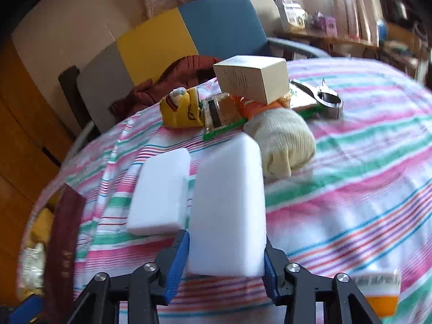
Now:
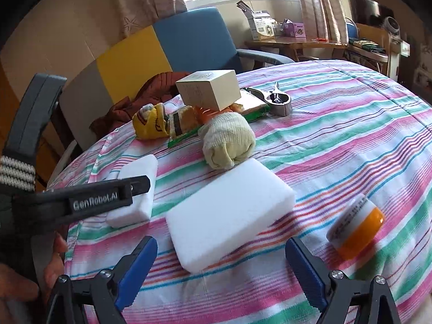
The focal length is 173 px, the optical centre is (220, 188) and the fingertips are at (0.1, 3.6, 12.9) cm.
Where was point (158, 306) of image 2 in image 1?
out of view
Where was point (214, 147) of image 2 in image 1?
[274, 153]
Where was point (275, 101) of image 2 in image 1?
[326, 102]
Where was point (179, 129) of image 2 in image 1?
[217, 121]
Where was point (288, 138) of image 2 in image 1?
[344, 148]
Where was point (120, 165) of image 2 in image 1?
[144, 157]
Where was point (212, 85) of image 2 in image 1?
[262, 73]
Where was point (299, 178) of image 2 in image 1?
[358, 200]
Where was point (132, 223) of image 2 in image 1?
[159, 233]
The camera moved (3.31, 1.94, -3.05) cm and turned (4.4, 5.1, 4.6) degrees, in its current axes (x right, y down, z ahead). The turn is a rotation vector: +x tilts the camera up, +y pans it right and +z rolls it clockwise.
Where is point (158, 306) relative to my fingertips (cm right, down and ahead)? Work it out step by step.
Match in image 1: out of view, so can't triangulate
Depth: about 11.1 cm
Right of the camera: about -5.1 cm
Down from the camera: about 9.6 cm
From the fingertips = (right, down, depth) - fingertips = (-5.1, 9.6, 11.1) - (0.1, 3.6, 12.9) = (-5.2, 6.0, -1.8) cm
Would the fingertips close on that exact spot? no
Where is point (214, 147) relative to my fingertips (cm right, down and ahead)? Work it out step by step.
Match in image 1: (274, 153)
Lens distortion: small
Without the rotation = (274, 153) rotated by (-4.4, -5.1, -4.6) degrees = (255, 164)
Shift in x = 255 - 214 = 41 px
Pixels from centre = 255 - 220 = 35 px
Depth = (focal length * move right - pixels from centre * move ahead) / shift = (173 * 3.31 - 35 * (-3.05)) / 41 = (572.63 - (-106.75)) / 41 = 679.38 / 41 = 16.6 cm
Right of the camera = (x - centre x) * depth / focal length = (214 - 220) * 16.6 / 173 = -0.6 cm
Down from the camera = (y - centre y) * depth / focal length = (147 - 188) * 16.6 / 173 = -3.9 cm
From the fingertips = (right, down, depth) - fingertips = (-0.6, -3.9, 16.6) - (0.1, 3.6, 12.9) = (-0.7, -7.5, 3.7) cm
Would the fingertips close on that exact spot? no
